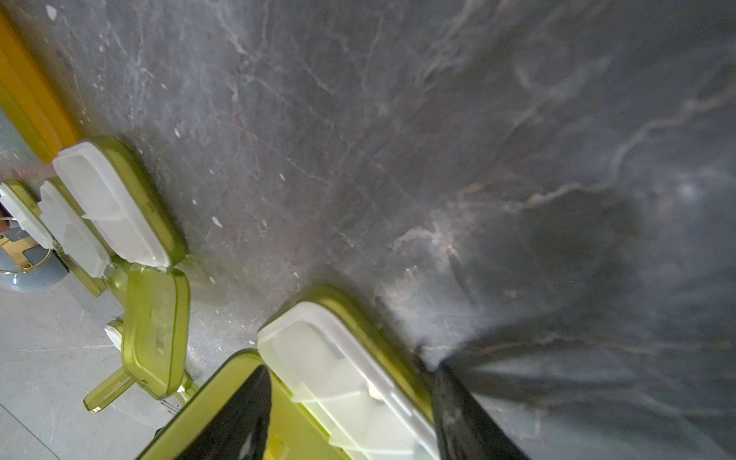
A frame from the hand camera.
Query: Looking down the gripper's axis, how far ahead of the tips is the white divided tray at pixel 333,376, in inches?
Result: 0.3
